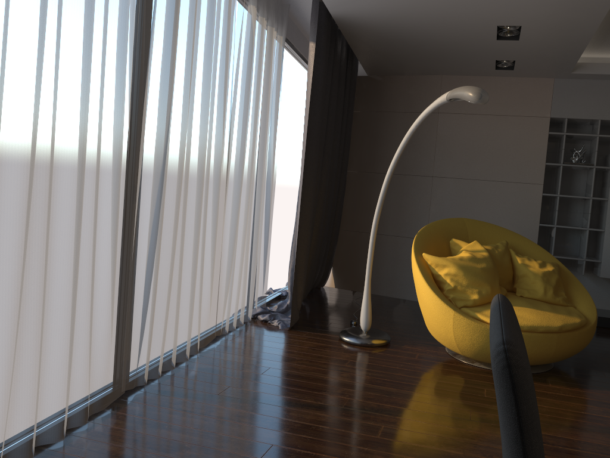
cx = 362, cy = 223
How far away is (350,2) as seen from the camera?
3797 millimetres

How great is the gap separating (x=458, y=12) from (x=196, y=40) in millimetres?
1898

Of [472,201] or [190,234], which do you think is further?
[472,201]

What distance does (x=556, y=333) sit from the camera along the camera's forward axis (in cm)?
349

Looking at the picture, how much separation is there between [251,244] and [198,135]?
132cm

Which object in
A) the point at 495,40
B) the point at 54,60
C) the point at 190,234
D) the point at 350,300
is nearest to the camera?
the point at 54,60

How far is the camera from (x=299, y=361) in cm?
343

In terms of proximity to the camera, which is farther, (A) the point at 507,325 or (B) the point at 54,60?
(B) the point at 54,60

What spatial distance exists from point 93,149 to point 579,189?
4.98 metres

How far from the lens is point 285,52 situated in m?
4.91

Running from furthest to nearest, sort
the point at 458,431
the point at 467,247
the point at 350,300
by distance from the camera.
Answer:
the point at 350,300 → the point at 467,247 → the point at 458,431

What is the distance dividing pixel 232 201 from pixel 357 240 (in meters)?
2.54

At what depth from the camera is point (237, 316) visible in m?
4.11

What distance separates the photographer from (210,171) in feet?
11.1

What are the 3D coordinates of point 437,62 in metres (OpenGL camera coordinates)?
(0.75, 1.60, -5.22)

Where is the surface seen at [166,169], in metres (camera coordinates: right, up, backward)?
(-1.05, 0.29, -2.79)

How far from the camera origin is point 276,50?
4.40 m

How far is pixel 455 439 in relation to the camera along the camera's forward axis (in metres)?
2.49

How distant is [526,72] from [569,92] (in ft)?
1.67

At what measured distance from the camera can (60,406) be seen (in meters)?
2.13

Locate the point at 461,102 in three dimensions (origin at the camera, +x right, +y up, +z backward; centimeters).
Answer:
(107, 130, -566)

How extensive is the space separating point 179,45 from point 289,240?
9.77ft

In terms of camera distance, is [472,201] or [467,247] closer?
[467,247]
